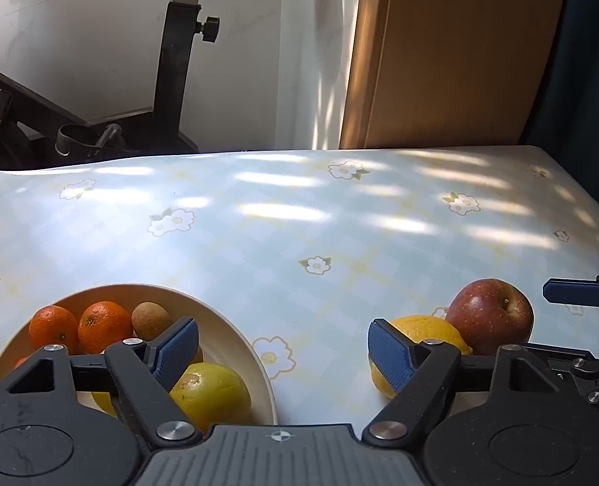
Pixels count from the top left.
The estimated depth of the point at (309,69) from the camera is 26.5 inches.
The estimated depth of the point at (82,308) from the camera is 8.6 inches.
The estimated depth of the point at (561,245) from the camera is 13.4 inches.
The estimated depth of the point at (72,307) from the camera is 8.5 inches.
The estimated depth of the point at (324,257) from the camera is 12.0 inches.
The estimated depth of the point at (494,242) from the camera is 13.2 inches.
